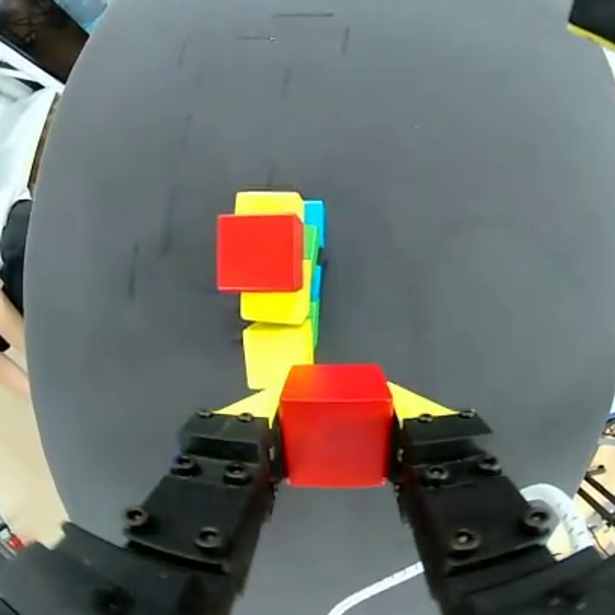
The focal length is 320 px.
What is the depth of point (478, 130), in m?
0.236
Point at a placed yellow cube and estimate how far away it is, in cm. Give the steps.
Pixel: (251, 203)
Edges: (236, 200), (303, 206)
Span in the image = √((303 - 236)² + (206 - 200)²) = 67 px
Real span ≈ 3.3 cm
Distance = focal length × real span / span in the image = 320 × 3.3 / 67 = 15.8 cm
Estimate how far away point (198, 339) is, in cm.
23.4
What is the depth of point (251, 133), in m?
0.236
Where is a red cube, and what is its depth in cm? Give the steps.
Pixel: (257, 245)
Edges: (259, 215), (259, 290)
Span in the image = 290 - 215 = 75 px
Real span ≈ 2.9 cm
Distance = focal length × real span / span in the image = 320 × 2.9 / 75 = 12.4 cm
